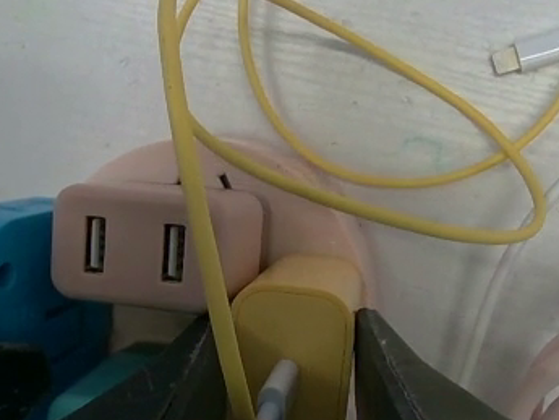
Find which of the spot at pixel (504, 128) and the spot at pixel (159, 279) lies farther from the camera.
spot at pixel (504, 128)
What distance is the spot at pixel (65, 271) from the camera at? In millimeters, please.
138
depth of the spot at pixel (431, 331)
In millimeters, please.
197
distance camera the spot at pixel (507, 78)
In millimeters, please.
187
